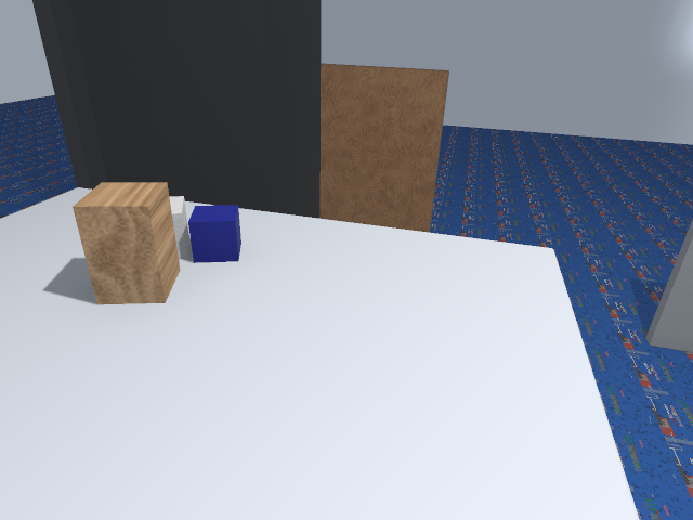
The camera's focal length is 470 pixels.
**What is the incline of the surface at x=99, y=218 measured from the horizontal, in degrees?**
90 deg

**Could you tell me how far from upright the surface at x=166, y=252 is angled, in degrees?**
0 deg

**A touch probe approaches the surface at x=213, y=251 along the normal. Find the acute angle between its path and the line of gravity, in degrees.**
90 deg

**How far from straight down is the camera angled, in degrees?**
63 deg

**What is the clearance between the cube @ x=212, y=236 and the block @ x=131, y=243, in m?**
0.014 m

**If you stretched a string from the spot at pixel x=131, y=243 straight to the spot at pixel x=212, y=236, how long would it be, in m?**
0.075 m

